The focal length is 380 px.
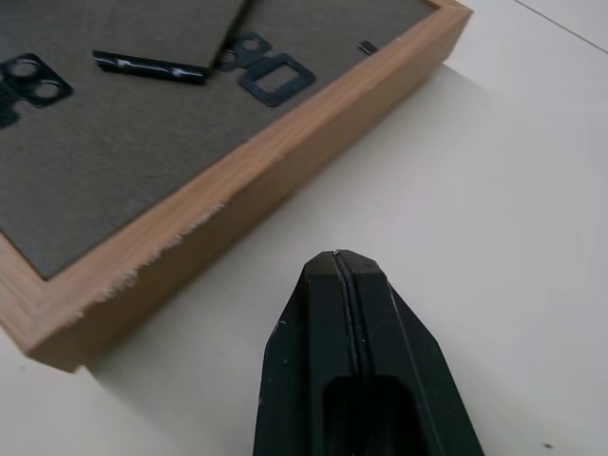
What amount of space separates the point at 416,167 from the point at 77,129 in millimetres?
106

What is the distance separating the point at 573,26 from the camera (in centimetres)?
19.8

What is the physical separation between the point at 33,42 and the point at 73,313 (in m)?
0.088

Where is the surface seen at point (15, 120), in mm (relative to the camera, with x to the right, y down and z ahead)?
(-72, -27, 94)

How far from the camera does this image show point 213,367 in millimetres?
94

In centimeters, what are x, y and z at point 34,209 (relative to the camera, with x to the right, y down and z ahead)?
(-5.8, -0.4, 8.1)

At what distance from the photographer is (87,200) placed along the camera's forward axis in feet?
0.274

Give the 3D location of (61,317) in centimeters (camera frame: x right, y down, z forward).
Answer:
(-4.5, 1.7, 7.0)

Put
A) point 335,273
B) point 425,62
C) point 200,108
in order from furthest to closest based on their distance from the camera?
point 425,62
point 200,108
point 335,273

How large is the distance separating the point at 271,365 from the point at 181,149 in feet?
0.192

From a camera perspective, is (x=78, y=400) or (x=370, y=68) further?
(x=370, y=68)

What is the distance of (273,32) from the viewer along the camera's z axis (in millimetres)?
122

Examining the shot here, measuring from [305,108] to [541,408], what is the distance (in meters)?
0.102

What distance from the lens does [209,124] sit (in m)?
0.099

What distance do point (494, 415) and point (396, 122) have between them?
10.2 cm

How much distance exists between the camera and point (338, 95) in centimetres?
11.1

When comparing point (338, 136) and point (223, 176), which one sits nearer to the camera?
point (223, 176)

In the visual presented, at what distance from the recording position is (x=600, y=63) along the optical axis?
0.183 metres

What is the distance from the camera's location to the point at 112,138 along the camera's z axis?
0.309 feet

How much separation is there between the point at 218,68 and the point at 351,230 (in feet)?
0.207

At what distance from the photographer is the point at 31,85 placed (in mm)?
101

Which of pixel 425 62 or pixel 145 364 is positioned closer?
pixel 145 364

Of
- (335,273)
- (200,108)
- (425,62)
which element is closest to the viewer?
(335,273)
